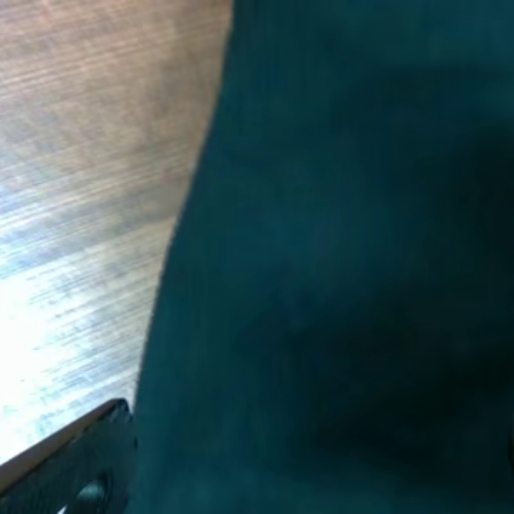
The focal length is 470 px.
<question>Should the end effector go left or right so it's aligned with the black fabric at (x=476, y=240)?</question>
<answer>right</answer>
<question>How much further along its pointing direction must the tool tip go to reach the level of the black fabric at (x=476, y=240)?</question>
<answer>0.105 meters</answer>
